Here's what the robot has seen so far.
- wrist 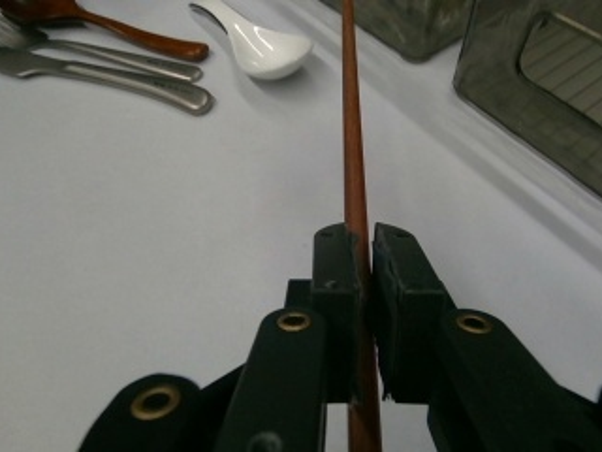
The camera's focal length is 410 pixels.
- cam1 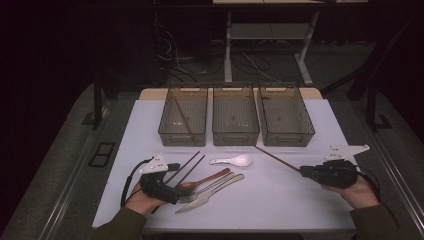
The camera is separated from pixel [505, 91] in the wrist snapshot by 0.192 m.
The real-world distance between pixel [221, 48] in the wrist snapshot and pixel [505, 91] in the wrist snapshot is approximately 0.178 m.
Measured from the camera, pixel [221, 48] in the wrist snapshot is 0.271 m away.
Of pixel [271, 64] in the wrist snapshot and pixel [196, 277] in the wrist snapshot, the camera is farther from pixel [271, 64] in the wrist snapshot.
